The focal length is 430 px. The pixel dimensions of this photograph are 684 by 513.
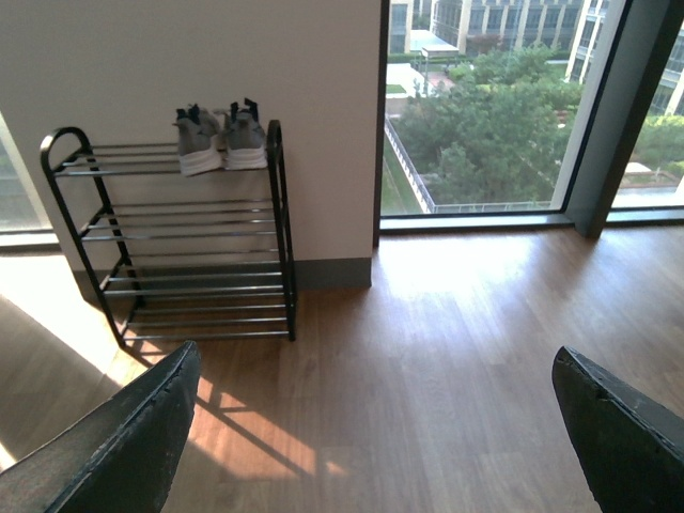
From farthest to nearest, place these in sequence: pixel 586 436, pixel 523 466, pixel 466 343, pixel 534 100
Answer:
1. pixel 534 100
2. pixel 466 343
3. pixel 523 466
4. pixel 586 436

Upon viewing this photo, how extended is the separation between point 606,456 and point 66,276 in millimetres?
1550

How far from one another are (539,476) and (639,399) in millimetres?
901

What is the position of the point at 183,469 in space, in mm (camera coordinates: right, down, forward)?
(-310, 406, 823)

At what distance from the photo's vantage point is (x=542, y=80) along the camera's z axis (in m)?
1.488

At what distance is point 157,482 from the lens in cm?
8.1

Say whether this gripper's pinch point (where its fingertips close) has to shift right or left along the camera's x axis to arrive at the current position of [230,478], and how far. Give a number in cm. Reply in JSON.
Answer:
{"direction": "left", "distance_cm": 22.3}

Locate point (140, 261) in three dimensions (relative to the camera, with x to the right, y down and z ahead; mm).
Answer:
(-573, -1, 1203)

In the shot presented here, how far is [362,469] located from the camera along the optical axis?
32.61 inches

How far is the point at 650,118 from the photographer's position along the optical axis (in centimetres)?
157.0

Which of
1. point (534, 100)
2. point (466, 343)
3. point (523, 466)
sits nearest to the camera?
point (523, 466)

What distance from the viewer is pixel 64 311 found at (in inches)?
46.90

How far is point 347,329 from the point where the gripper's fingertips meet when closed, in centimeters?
105.1

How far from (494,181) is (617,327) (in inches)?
28.81

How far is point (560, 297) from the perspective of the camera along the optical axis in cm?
127.8

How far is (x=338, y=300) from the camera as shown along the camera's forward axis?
1244 mm

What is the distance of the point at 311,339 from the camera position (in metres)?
1.110

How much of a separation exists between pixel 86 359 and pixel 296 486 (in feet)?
2.038

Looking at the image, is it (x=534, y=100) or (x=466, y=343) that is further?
(x=534, y=100)

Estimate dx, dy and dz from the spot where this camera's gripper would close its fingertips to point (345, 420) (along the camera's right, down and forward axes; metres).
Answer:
(-0.001, 0.320, 0.814)

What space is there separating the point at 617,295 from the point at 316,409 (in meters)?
0.991

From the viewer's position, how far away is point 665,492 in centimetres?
6.9

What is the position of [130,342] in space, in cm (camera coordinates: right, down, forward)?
(-54.5, 20.9, 108.9)

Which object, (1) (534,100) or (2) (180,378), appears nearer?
(2) (180,378)

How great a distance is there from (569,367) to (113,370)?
112.4 centimetres

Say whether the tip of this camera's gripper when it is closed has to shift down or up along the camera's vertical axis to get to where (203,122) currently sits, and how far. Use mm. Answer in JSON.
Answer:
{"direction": "up", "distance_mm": 309}
